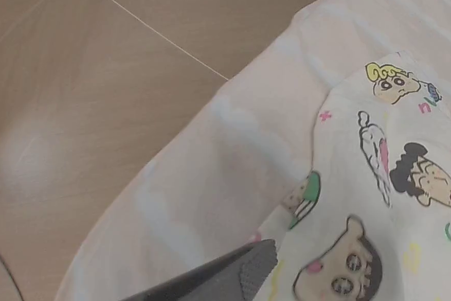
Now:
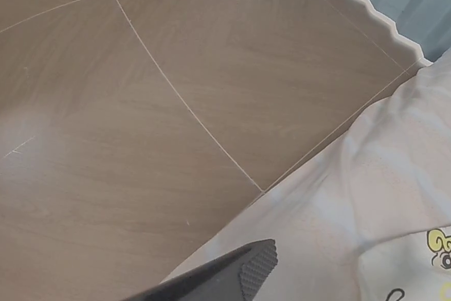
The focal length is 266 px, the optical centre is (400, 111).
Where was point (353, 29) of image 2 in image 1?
out of view
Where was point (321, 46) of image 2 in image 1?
out of view
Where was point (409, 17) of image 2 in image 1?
out of view
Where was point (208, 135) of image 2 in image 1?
[200, 64]
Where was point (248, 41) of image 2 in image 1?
out of view
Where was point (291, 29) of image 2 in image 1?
out of view
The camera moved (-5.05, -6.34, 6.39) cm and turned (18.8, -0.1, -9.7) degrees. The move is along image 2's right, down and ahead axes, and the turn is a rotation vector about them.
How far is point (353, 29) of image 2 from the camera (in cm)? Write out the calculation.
Same point in image 1: out of view, so can't triangulate
Depth ≈ 114.5 cm
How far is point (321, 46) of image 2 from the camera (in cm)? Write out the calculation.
Same point in image 1: out of view, so can't triangulate
Depth ≈ 94.8 cm
